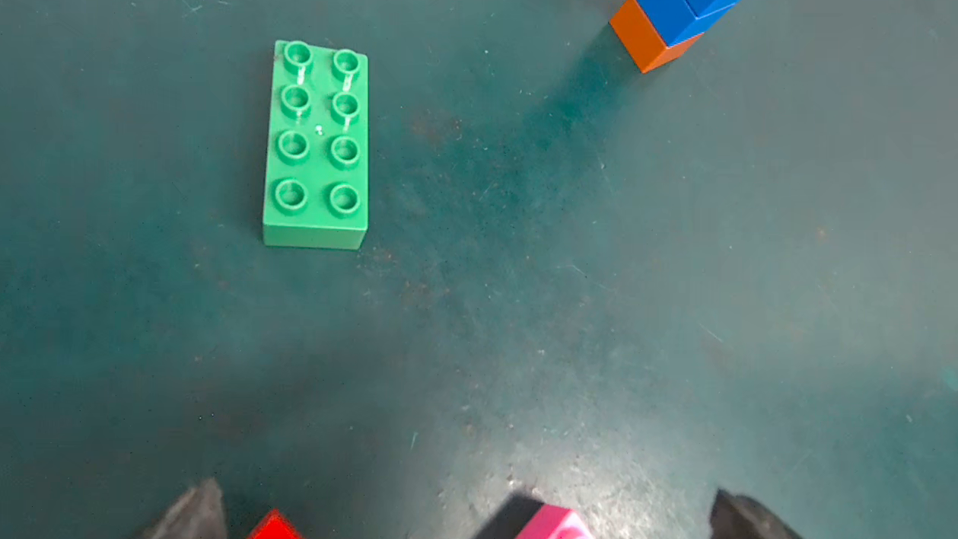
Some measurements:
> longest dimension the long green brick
The length of the long green brick is about 0.066 m.
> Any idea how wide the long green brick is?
The breadth of the long green brick is about 0.030 m.
